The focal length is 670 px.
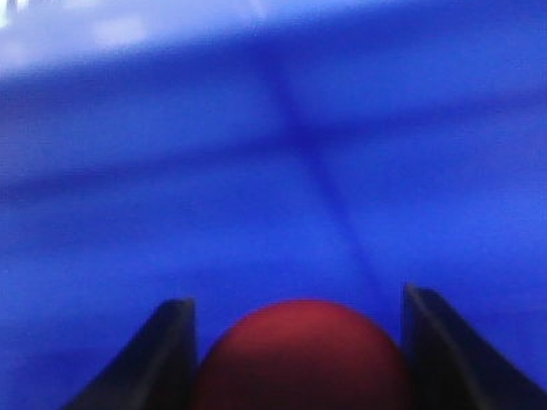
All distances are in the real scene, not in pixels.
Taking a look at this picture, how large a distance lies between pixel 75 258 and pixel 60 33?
7.3cm

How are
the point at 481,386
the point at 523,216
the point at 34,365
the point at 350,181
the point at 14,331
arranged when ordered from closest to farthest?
the point at 481,386 → the point at 350,181 → the point at 523,216 → the point at 14,331 → the point at 34,365

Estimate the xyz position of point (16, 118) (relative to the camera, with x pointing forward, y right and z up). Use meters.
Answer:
(0.105, -0.040, 0.014)

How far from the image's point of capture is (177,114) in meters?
0.11

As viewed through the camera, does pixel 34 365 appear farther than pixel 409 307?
Yes

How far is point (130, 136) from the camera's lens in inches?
4.38

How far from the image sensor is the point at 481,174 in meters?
0.13

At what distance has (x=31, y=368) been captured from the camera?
0.819 ft

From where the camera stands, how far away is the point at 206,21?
0.09 metres

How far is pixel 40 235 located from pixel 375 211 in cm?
7.2

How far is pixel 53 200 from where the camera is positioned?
5.14 inches

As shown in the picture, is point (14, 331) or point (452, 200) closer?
point (452, 200)

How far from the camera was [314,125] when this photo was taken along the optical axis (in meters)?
0.11

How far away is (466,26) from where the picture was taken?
0.300ft

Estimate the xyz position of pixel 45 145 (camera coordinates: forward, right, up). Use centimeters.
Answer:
(11.3, -3.8, 1.0)

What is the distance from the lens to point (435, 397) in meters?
0.10

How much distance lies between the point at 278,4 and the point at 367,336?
0.05m

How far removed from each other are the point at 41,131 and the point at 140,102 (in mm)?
18

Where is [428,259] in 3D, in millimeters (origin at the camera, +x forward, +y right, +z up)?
(172, 40, -14)

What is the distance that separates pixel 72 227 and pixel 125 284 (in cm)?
3.8

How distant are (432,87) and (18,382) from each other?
0.671 feet

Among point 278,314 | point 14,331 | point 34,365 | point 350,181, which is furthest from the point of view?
point 34,365

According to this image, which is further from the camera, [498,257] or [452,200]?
[498,257]
